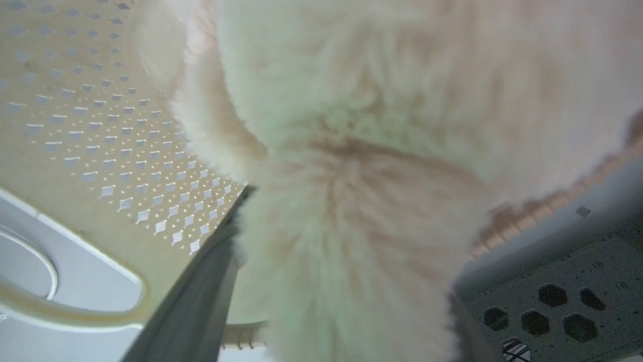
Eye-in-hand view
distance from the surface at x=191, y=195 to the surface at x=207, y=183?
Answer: around 0.019 m
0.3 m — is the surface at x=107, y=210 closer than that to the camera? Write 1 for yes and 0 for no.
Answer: 1
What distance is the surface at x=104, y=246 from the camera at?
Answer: around 0.131 m
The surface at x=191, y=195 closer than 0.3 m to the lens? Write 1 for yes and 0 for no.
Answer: 1
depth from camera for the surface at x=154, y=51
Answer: around 0.198 m
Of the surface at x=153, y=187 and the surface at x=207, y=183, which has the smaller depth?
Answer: the surface at x=153, y=187
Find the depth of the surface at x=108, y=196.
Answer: around 0.145 m
